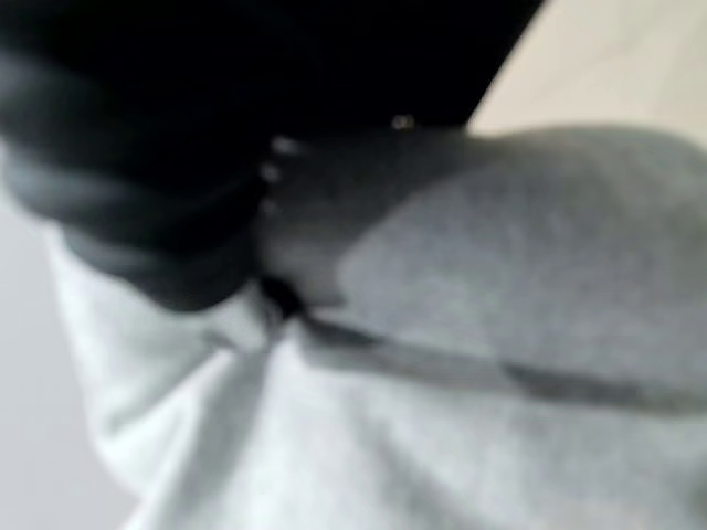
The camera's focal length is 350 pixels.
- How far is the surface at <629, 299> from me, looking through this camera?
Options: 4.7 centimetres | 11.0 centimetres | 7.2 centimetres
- 7.2 centimetres
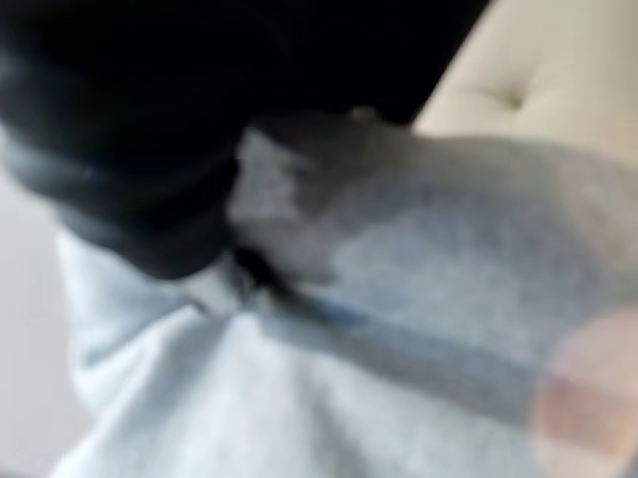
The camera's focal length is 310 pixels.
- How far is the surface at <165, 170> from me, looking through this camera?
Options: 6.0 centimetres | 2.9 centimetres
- 6.0 centimetres
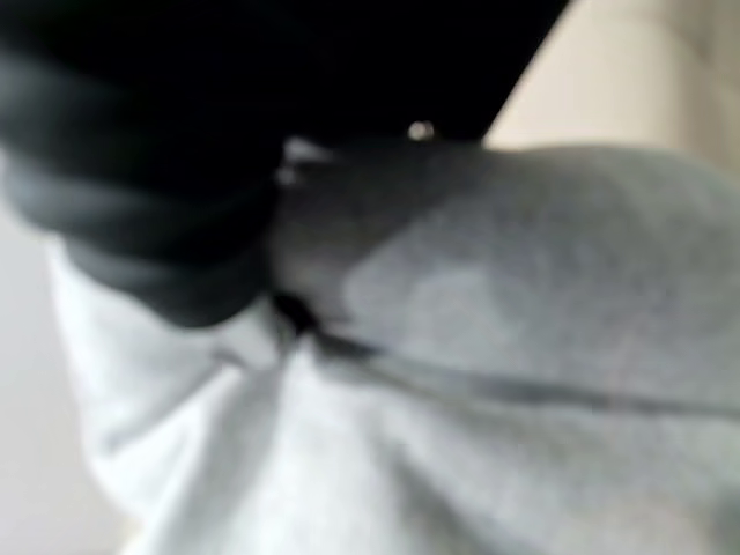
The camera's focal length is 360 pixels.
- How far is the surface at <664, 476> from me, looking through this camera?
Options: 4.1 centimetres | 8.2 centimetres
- 8.2 centimetres
